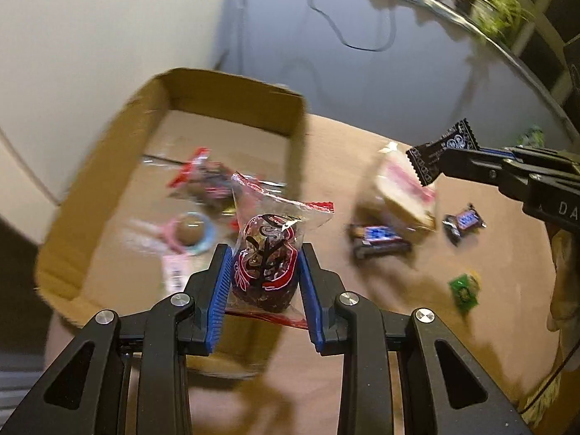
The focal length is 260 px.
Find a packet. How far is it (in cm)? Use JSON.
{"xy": [272, 223], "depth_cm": 11.2}
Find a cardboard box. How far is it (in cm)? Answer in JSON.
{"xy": [251, 123], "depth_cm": 29.8}
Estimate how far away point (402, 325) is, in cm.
6.7
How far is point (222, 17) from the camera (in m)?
0.505
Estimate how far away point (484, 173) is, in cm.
10.7
